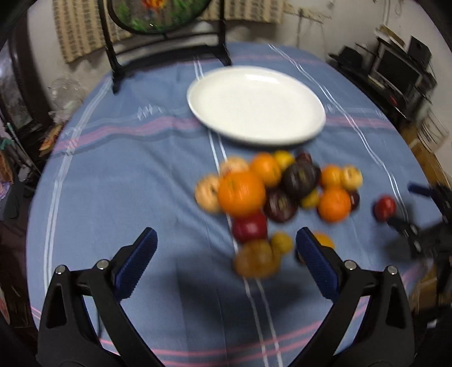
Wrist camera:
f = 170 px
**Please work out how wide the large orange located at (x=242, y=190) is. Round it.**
4cm

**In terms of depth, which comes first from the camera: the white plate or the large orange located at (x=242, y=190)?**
the large orange

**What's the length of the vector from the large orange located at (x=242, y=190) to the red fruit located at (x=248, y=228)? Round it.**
4cm

